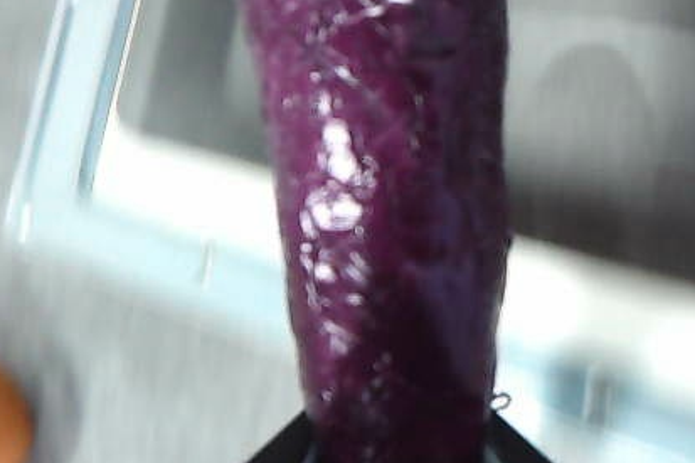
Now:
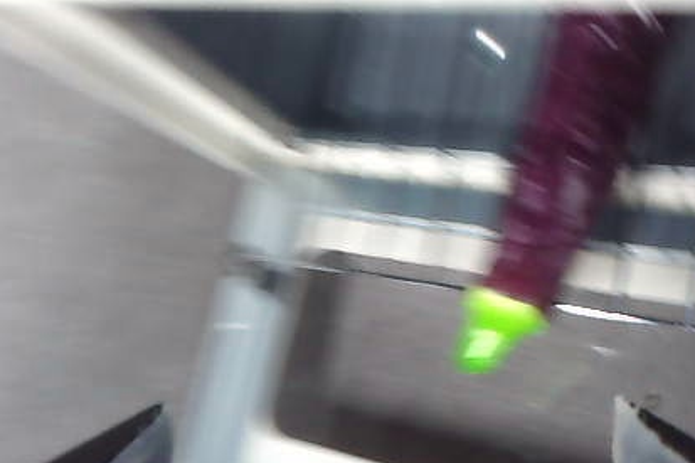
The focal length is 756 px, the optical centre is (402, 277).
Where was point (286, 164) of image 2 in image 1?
out of view
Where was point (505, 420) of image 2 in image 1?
hidden
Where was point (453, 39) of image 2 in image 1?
out of view
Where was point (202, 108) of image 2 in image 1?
out of view
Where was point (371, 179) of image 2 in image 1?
out of view
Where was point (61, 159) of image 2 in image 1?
out of view
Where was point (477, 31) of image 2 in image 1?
out of view
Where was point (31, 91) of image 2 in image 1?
out of view
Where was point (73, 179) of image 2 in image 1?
out of view
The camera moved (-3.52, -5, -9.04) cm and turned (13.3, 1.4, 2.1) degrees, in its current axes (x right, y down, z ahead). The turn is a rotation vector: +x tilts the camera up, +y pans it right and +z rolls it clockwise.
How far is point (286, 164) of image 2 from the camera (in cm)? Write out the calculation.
Same point in image 1: out of view, so can't triangulate
Depth ≈ 34.4 cm
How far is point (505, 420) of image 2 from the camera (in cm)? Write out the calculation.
Same point in image 1: hidden, so can't triangulate
Depth ≈ 33.7 cm
